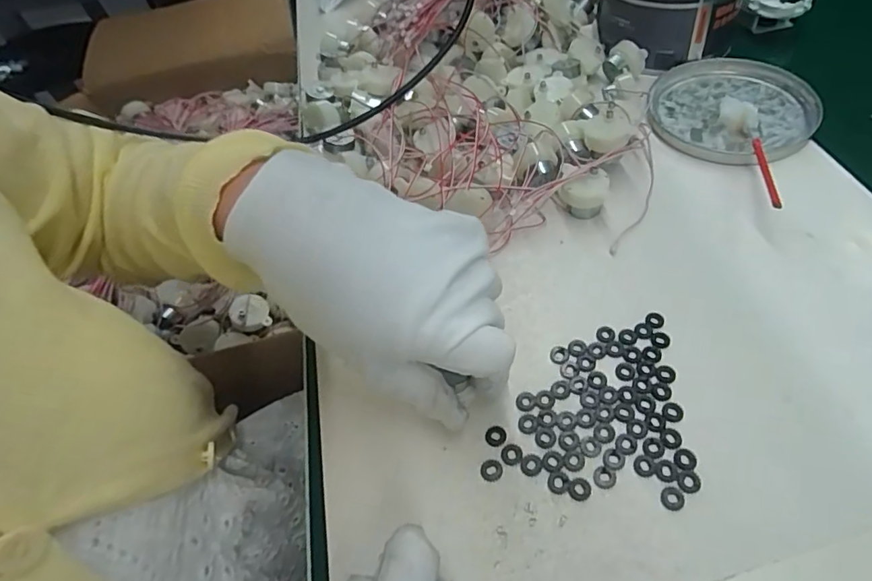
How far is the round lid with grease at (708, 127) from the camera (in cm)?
42.9
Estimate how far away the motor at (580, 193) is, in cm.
35.8
